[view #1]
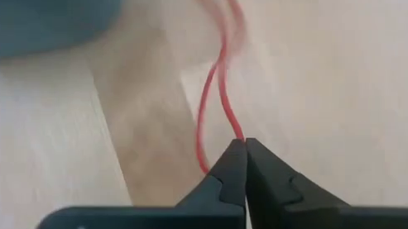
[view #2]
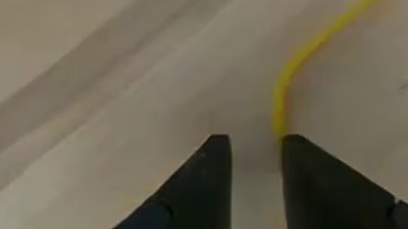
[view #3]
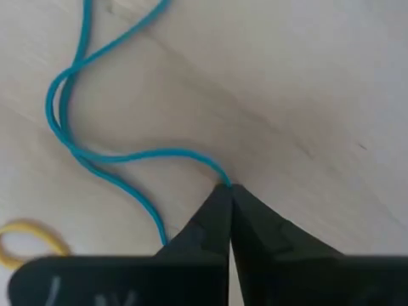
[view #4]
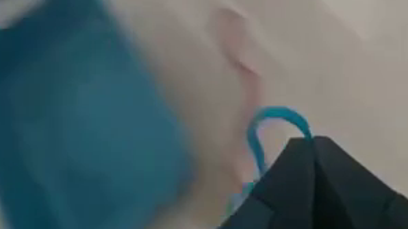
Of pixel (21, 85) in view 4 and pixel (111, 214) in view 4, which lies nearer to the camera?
Pixel (111, 214) in view 4.

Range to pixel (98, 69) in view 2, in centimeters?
Approximately 11.3 centimeters.

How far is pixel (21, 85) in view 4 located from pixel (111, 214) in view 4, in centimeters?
Approximately 14.3 centimeters.

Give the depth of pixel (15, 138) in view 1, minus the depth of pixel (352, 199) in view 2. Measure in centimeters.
7.7 centimeters.

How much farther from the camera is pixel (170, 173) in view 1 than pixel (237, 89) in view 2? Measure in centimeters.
4.0 centimeters.

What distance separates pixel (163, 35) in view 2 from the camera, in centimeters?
Approximately 11.0 centimeters.

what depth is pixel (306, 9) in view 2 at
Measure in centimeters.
Approximately 10.5 centimeters.

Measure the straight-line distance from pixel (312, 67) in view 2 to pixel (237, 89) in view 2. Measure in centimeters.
Approximately 1.7 centimeters.

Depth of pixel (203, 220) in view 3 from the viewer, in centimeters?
Approximately 7.1 centimeters.

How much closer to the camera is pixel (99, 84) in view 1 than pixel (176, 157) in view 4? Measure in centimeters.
18.8 centimeters.

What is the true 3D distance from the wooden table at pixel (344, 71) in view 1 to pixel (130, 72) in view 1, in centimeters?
Approximately 12.4 centimeters.

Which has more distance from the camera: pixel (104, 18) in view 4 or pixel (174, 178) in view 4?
Pixel (104, 18) in view 4.

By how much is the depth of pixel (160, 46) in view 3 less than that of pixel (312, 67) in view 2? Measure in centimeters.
2.7 centimeters.

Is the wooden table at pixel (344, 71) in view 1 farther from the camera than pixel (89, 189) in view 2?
Yes.

